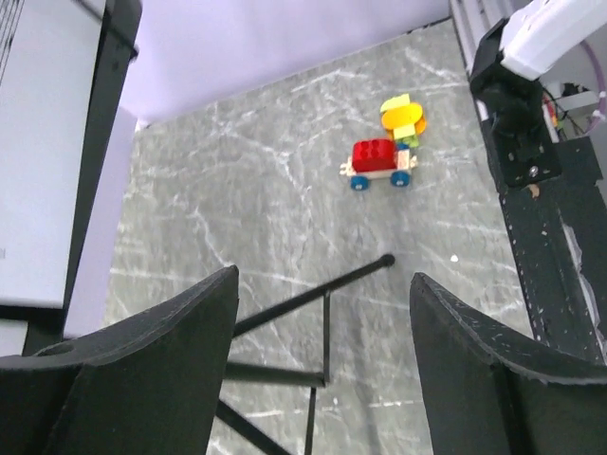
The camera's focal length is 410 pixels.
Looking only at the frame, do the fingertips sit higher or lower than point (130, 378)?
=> higher
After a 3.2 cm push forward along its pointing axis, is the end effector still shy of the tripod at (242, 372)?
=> yes
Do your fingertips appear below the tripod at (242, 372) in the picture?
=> no
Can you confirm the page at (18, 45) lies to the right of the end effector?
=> no
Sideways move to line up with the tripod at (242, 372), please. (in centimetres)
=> 8.5 cm left
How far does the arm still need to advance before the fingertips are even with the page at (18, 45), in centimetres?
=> 10.0 cm
